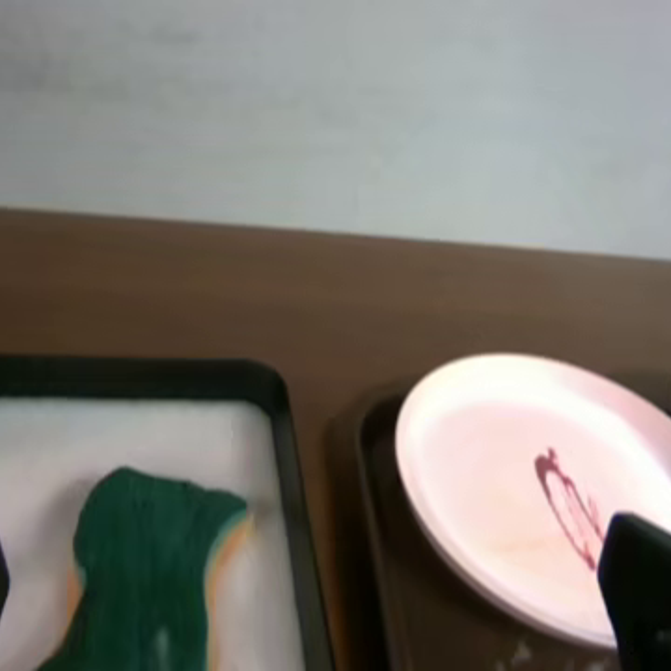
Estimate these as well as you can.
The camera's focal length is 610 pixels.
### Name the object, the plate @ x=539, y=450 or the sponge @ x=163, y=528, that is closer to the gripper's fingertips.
sponge

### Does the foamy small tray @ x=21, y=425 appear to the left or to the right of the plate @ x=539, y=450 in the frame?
left

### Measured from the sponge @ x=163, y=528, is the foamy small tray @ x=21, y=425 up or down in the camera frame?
up

